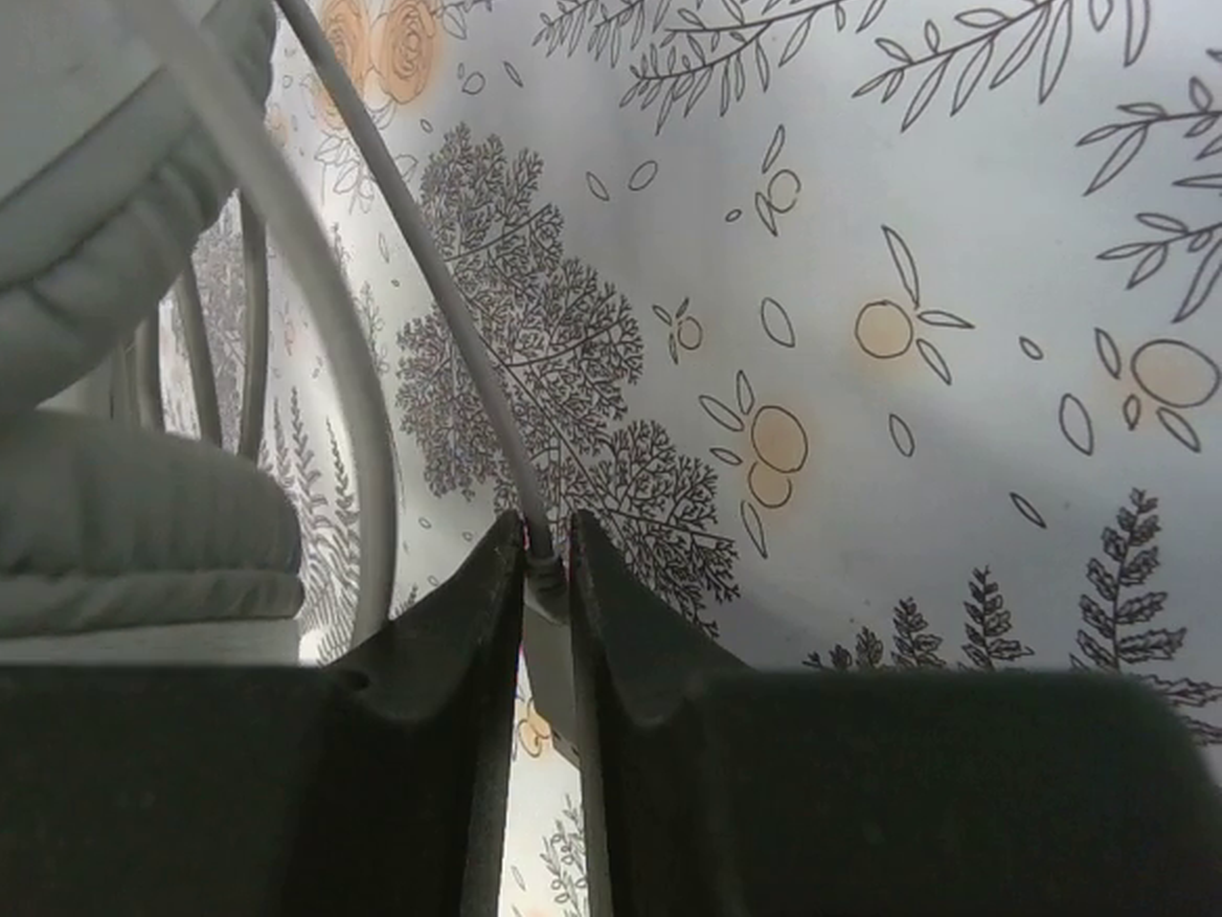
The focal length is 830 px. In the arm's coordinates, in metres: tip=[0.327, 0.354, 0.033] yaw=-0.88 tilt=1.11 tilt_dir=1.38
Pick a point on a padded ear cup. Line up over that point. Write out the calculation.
Padded ear cup: at (53, 524)
Where the gripper would land: (617, 516)
Error right in the picture ≈ 0.032 m (measured parallel to the ground, though from here the point appears left of the landing spot)
Error up in the picture ≈ 0.019 m
Picture right, in the arm's axes = (cos(yaw), sin(yaw)) = (cos(-0.88), sin(-0.88)) = (0.637, -0.771)
Picture up, in the arm's axes = (-sin(yaw), cos(yaw)) = (0.771, 0.637)
Move = error right * picture right + error up * picture up = 0.032 * (0.637, -0.771) + 0.019 * (0.771, 0.637) = (0.035, -0.013) m
Target = tip + move = (0.327, 0.354) + (0.035, -0.013) = (0.362, 0.341) m
Length of the move = sqrt(0.035^2 + (-0.013)^2) = 0.037 m
Lined up before moving (within 0.02 m)? 0.037 >= 0.02, so no
